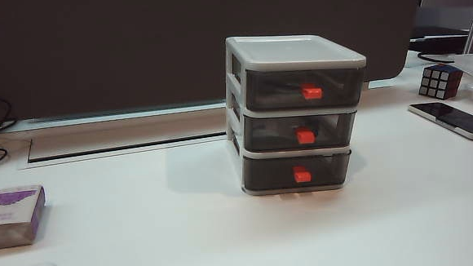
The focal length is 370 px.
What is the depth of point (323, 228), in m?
0.394
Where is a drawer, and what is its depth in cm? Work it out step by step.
Position in the image: (320, 131)
Edge pixels: (243, 134), (350, 130)
Size in pixels = √((350 - 243)² + (134 - 130)²) = 107 px
True size ≈ 12.6 cm
Distance from the camera = focal length · true size / size in pixels = 370 · 12.6 / 107 = 43.6 cm
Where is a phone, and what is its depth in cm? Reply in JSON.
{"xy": [459, 121], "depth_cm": 64.6}
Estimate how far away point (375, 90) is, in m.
0.862
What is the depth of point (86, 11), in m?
0.571
